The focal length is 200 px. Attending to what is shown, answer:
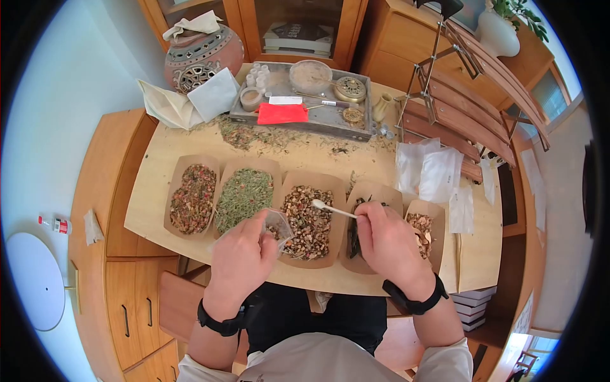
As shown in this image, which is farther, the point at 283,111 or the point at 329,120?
the point at 329,120

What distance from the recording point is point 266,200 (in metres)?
0.367

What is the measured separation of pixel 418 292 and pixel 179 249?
431mm

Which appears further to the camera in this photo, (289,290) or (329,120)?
(289,290)

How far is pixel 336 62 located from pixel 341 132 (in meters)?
0.415

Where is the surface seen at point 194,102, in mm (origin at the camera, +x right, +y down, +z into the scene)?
(-235, -194, 362)

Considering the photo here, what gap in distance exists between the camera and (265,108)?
0.377m

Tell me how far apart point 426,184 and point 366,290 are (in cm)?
24.7

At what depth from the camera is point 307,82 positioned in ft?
1.279

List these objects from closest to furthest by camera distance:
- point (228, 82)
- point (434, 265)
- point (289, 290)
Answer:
1. point (434, 265)
2. point (228, 82)
3. point (289, 290)

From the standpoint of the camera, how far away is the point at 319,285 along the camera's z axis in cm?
33.7

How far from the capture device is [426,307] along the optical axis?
197 mm

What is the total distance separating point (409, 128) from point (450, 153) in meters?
0.116

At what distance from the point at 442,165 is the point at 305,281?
376 millimetres

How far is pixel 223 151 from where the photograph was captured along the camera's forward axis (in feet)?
1.317

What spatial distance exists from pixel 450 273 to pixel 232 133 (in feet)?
2.014

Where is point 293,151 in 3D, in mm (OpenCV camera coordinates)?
(-13, -79, 407)

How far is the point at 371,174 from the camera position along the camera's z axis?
39.8cm

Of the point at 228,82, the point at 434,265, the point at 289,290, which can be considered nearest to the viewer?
the point at 434,265

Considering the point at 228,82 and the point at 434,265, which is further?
the point at 228,82

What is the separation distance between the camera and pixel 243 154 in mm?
403

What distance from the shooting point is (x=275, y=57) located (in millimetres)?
639

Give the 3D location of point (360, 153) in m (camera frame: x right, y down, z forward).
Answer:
(0.133, -0.078, 0.410)
